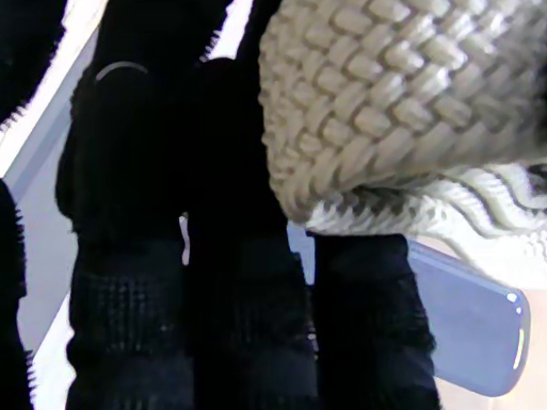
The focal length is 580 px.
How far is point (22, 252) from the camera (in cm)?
11.8
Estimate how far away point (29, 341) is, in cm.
39.2
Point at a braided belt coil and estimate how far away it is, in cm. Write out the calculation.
Position in the image: (423, 17)
Endpoints: (260, 75), (541, 109)
Size in the image = √((541 − 260)² + (109 − 75)²) = 283 px
Actual size ≈ 4.0 cm
Distance from the camera = focal length × actual size / size in the image = 580 × 4.0 / 283 = 8.2 cm
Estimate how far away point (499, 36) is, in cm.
7.5
